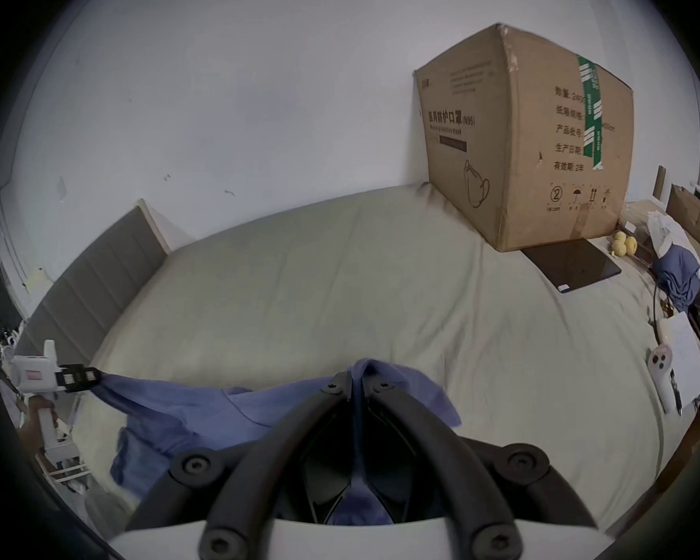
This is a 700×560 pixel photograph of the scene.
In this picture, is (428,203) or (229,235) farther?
(229,235)

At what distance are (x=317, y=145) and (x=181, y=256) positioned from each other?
854mm

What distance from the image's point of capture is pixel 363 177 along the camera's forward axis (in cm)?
92.1

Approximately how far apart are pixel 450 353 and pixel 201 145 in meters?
1.21

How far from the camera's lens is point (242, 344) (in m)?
0.41

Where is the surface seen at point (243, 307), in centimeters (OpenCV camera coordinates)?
(-25.3, 6.6, 49.6)

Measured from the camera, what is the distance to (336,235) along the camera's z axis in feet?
2.16

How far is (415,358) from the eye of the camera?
31.3 cm

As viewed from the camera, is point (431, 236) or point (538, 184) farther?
point (431, 236)

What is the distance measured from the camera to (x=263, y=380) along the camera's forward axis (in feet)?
1.10

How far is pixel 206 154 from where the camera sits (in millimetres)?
804

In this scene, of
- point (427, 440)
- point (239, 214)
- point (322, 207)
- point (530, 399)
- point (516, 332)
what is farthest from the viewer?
point (239, 214)

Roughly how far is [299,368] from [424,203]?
0.65m

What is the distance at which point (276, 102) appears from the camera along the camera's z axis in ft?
2.29

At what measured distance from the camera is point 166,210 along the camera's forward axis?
953 mm

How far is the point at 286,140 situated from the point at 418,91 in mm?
584

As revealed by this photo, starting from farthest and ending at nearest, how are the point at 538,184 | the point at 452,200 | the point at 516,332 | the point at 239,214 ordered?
1. the point at 239,214
2. the point at 452,200
3. the point at 538,184
4. the point at 516,332

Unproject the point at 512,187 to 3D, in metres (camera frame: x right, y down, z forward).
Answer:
(0.327, -0.186, 0.351)

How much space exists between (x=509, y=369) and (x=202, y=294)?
0.76 m

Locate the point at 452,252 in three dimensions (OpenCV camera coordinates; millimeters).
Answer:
(237, -64, 484)

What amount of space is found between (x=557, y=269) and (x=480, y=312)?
0.25m

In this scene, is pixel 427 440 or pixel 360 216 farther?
pixel 360 216

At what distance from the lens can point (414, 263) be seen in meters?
0.48
